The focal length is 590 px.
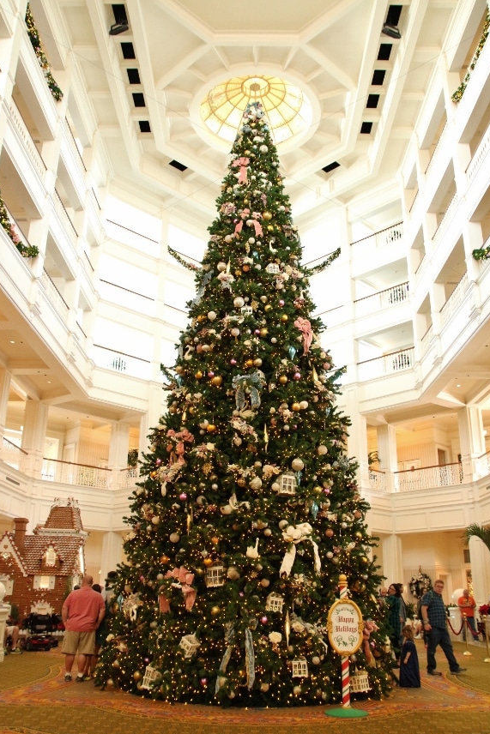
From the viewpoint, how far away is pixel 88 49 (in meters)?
16.6

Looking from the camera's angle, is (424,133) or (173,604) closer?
(173,604)

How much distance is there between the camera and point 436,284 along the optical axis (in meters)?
17.7

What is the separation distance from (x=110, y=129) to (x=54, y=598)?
577 inches

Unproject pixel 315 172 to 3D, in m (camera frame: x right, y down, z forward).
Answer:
(2.70, -7.45, 22.71)

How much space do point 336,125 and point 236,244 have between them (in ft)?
47.7

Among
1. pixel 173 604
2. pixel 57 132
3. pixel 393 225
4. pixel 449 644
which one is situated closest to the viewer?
pixel 173 604

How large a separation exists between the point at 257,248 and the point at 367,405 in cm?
1372

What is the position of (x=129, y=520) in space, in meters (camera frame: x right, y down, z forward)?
(-1.40, 1.85, 7.10)

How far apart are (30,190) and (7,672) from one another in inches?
403

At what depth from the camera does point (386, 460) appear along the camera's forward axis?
21.5 meters

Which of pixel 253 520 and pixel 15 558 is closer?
pixel 253 520

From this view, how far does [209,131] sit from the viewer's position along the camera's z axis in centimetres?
2101

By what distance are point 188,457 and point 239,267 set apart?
262 cm

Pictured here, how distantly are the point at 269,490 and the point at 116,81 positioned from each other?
1492 centimetres

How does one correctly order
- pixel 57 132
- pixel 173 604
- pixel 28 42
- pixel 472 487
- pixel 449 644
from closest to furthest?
pixel 173 604
pixel 449 644
pixel 28 42
pixel 57 132
pixel 472 487

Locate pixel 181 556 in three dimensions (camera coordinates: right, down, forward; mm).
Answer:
(-688, 2061, 6384)

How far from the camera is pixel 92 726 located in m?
4.84

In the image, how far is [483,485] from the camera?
58.2 ft

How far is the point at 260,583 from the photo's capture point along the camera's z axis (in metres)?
6.07

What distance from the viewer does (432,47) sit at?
1655 cm

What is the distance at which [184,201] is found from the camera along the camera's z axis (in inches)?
927
